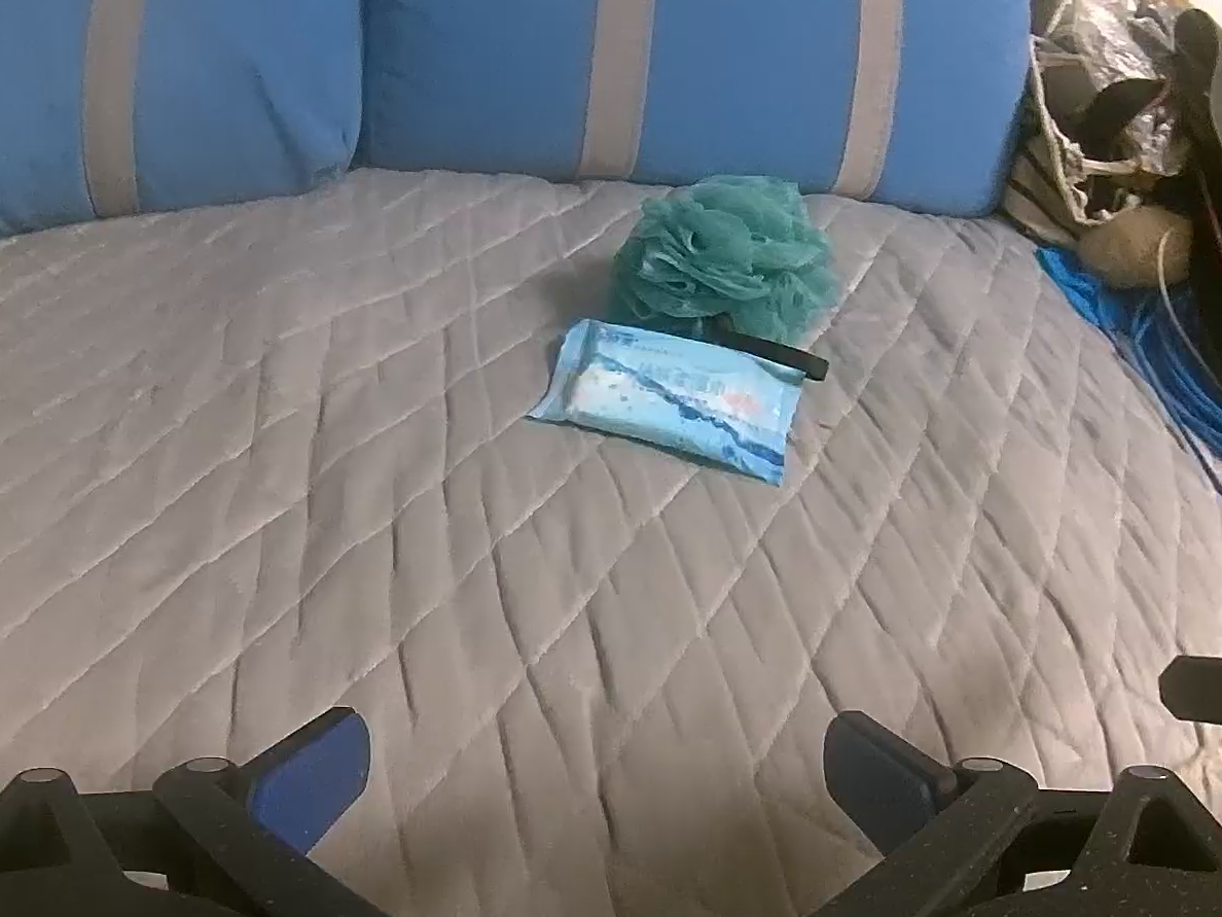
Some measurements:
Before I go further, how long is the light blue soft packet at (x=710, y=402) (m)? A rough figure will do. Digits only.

0.12

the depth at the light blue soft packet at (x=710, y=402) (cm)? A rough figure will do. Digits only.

35

